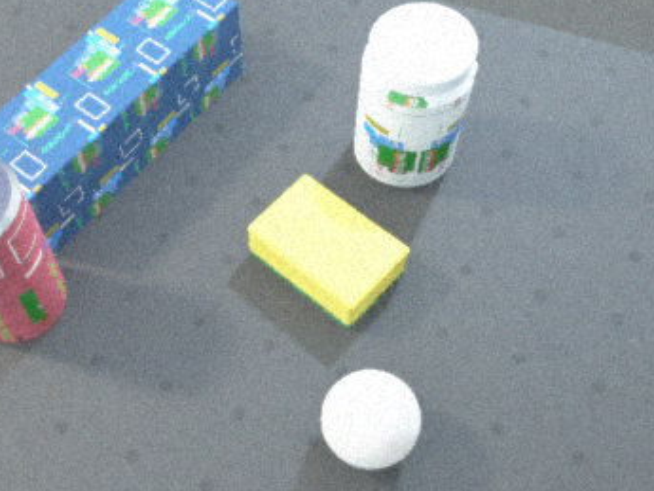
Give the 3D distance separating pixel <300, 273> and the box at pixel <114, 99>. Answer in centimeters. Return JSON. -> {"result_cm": 16.6}
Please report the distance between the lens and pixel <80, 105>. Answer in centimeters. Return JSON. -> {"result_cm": 58.0}
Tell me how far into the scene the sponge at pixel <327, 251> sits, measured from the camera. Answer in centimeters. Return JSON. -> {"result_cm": 57.1}
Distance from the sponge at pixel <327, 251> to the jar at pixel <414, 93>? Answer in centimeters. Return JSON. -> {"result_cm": 10.8}
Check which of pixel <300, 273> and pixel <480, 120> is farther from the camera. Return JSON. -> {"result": "pixel <480, 120>"}
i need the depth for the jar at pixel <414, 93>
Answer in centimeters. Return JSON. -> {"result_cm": 55.5}
